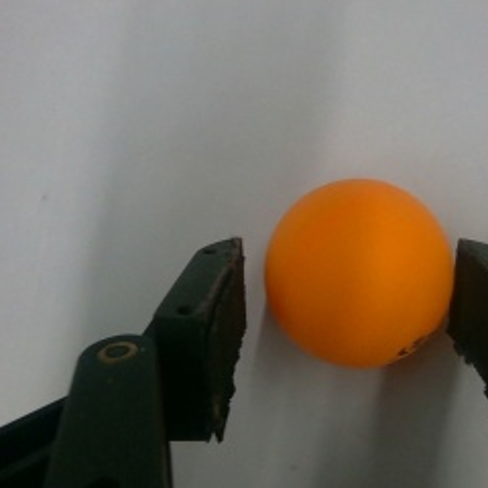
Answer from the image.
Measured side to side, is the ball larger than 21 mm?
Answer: yes
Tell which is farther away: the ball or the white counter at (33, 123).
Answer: The white counter is farther.
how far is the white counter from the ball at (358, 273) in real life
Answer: roughly 124 mm
